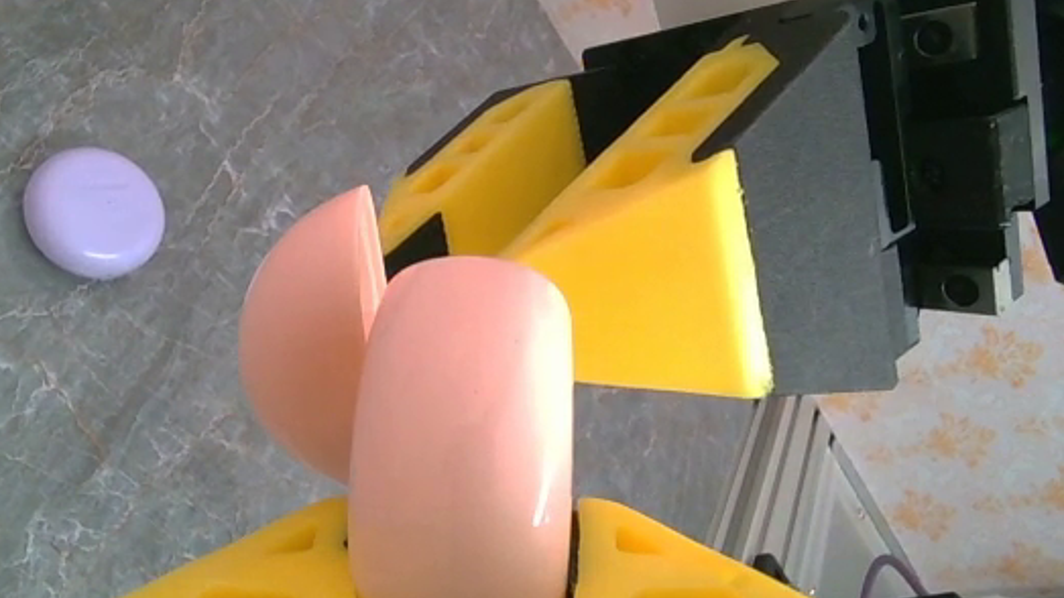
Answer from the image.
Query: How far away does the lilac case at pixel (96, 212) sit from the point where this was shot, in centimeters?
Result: 28.5 centimeters
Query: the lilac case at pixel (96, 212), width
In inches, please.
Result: 1.9 inches
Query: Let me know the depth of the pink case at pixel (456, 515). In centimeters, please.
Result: 6.4 centimeters
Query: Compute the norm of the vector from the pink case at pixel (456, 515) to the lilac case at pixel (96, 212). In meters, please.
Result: 0.258 meters
